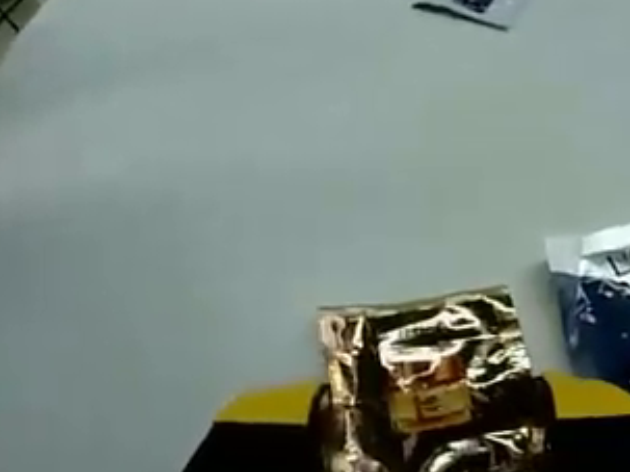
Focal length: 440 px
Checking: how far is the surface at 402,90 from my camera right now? 19.5cm
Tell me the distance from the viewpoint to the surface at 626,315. 11.4cm
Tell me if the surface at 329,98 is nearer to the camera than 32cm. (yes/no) Yes
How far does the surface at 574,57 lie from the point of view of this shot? 18.9cm
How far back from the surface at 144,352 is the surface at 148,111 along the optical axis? 7.3cm
